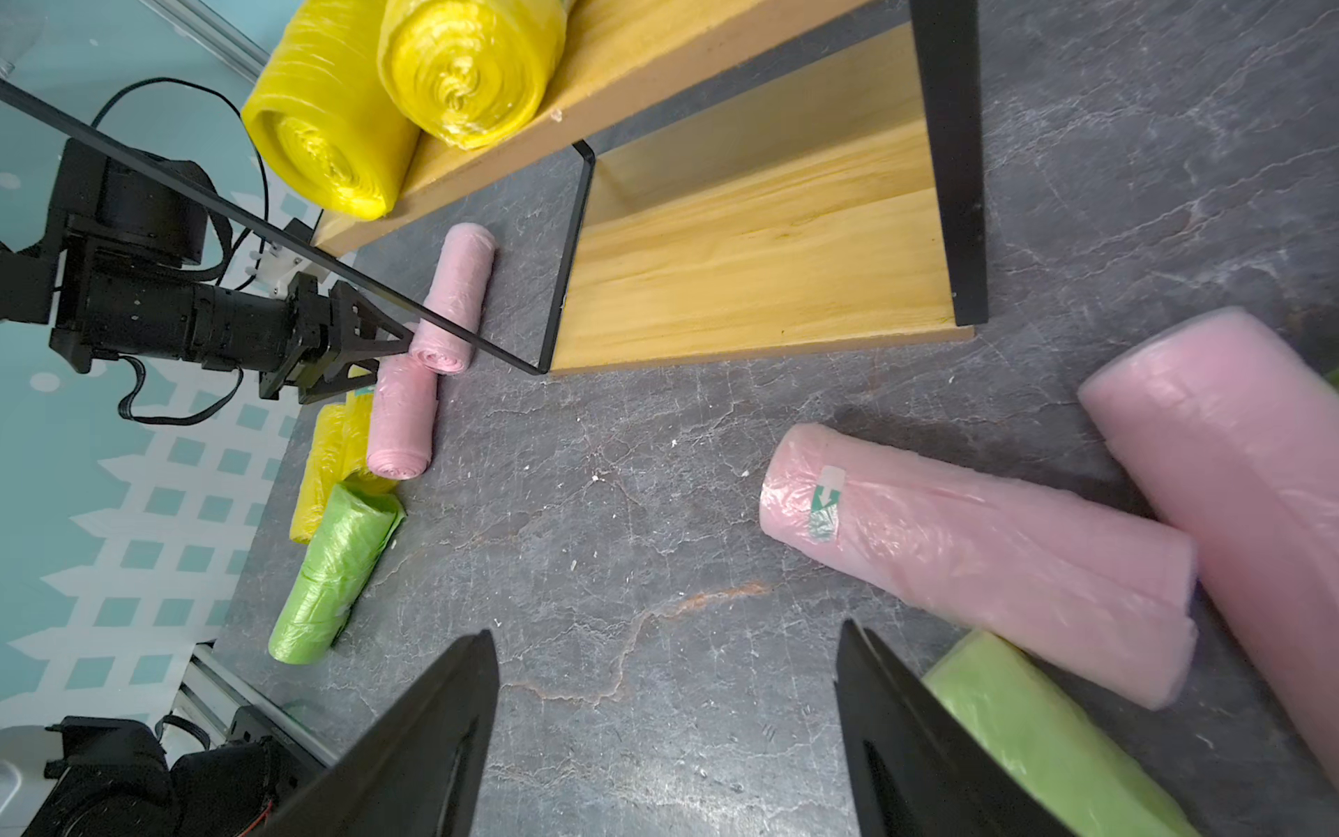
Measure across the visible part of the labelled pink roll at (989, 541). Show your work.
Actual size ~ 5.0 cm
Edges: (955, 621), (1016, 480)
Size in pixels = sqrt((1016 - 955)**2 + (621 - 480)**2) = 154 px
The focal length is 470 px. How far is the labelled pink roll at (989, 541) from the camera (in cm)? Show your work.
Depth = focal length * actual size / size in pixels = 470 * 5.0 / 154 = 15.3 cm
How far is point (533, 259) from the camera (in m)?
0.46
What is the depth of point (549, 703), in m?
0.29
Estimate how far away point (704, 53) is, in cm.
12.2
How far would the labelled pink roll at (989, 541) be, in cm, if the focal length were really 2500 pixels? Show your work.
Depth = focal length * actual size / size in pixels = 2500 * 5.0 / 154 = 81.2 cm
